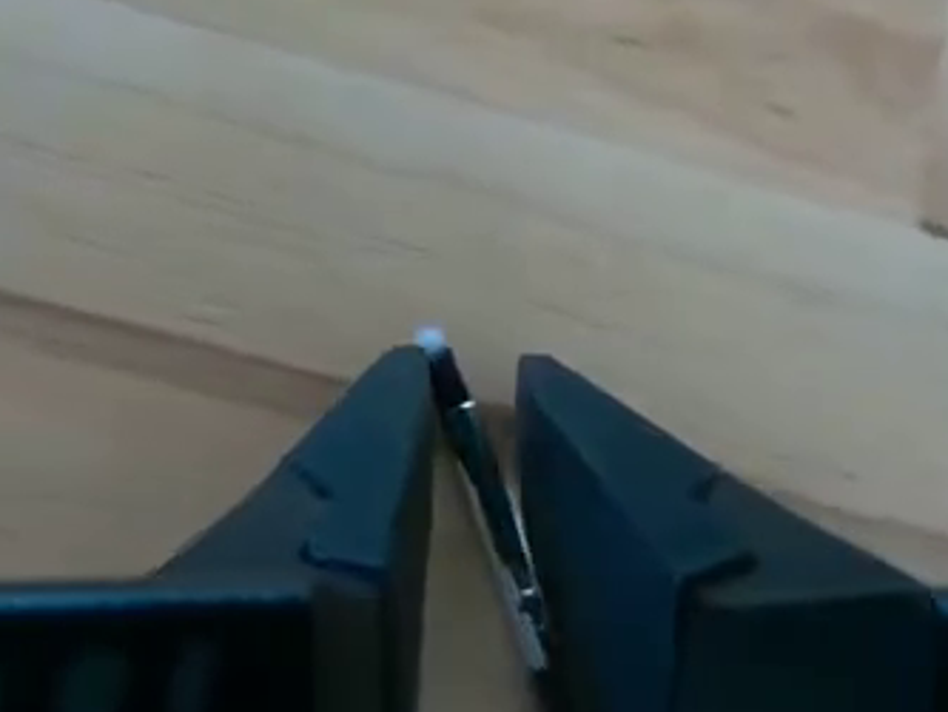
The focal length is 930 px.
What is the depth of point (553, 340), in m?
0.095
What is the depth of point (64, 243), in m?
0.090
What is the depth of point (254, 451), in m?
0.089
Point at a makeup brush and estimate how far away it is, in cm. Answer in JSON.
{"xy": [488, 494], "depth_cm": 9.0}
